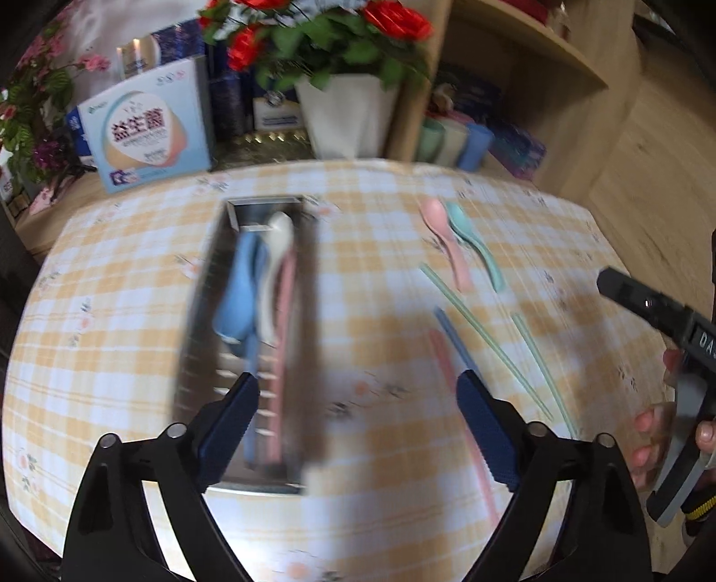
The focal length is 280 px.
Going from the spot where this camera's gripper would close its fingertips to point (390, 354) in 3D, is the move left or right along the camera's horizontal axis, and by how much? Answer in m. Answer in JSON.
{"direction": "right", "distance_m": 0.031}

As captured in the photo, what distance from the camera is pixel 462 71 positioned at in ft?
1.434

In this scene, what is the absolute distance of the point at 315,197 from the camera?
1.185 feet

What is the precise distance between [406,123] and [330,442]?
0.440 meters

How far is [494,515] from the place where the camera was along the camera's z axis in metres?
0.156

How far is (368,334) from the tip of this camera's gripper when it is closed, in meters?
0.118

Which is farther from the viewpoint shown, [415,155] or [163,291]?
[415,155]

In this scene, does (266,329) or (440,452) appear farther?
(266,329)

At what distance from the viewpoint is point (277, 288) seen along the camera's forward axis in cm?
25.3

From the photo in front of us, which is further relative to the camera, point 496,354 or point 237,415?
point 496,354

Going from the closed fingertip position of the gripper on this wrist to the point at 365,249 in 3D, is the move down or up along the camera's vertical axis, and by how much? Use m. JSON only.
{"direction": "up", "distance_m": 0.089}

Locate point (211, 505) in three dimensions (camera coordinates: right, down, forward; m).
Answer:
(-0.110, 0.158, 0.142)

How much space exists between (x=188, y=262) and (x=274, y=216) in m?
0.114

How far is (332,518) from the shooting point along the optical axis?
15.4 centimetres

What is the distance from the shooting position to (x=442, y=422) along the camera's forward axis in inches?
8.12

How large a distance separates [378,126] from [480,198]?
0.697 feet

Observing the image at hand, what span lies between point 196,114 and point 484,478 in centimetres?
63.2

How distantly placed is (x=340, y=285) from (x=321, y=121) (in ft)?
0.905

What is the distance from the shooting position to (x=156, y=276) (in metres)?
0.255

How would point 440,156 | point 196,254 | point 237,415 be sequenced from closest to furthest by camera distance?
1. point 237,415
2. point 196,254
3. point 440,156

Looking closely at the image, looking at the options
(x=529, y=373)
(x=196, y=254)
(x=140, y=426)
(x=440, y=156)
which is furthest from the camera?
(x=440, y=156)

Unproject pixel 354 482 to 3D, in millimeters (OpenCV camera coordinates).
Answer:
(-1, 138, 173)

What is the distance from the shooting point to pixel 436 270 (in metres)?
0.305

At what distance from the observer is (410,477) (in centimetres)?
17.8

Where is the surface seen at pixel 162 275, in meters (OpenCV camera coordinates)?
(-0.220, -0.026, 0.257)

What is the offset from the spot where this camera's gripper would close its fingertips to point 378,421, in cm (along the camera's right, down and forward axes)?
(1.8, 6.3, 7.3)

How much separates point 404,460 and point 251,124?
704 millimetres
